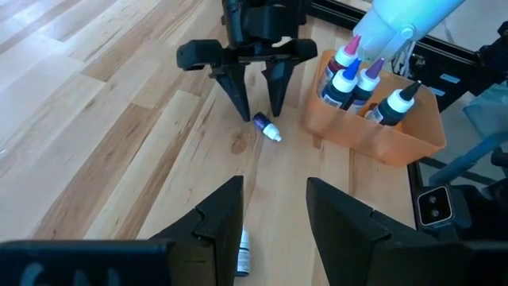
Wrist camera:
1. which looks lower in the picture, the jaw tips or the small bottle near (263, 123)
The jaw tips.
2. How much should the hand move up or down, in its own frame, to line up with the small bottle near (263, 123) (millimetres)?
Down 36 mm.
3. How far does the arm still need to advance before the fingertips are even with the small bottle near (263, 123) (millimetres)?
243 mm.
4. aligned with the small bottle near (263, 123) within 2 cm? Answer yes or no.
No
